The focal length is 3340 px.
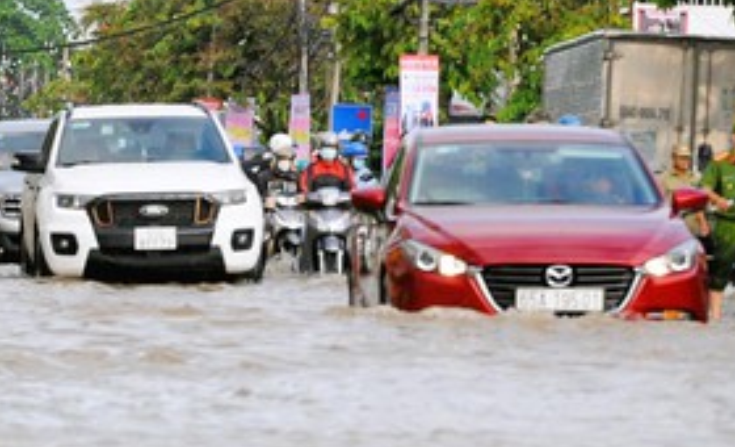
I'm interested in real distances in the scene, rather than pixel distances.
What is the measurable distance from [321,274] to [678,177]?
22.5 feet

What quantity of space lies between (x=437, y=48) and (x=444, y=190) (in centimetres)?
5601

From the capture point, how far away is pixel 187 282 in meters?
28.7

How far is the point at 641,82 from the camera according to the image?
43.1 metres

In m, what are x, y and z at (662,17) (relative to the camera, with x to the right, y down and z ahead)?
(6.70, -4.68, 75.84)

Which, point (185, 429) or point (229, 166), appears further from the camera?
point (229, 166)

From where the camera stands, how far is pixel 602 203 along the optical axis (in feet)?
66.1

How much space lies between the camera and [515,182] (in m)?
20.3

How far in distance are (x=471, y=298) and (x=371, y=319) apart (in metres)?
1.04

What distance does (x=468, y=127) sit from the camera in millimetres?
21150

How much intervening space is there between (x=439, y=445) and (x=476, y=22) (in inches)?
2418

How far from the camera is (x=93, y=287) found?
2640 cm

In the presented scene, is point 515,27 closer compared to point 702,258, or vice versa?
point 702,258

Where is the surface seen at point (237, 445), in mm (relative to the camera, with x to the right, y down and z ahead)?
(-485, 828, 12454)

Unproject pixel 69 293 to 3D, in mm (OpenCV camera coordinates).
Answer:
(-2231, 521, 24977)

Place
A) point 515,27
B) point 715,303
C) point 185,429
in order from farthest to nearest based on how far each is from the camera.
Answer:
point 515,27 → point 715,303 → point 185,429

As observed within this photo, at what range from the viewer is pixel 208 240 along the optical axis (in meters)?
27.8

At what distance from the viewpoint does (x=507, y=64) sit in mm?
74610

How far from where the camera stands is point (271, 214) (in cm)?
3759

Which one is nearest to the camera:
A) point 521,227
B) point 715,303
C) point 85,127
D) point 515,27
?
point 521,227

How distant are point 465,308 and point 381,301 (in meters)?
1.46

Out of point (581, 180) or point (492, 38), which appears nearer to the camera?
point (581, 180)

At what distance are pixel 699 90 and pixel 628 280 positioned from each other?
24673mm
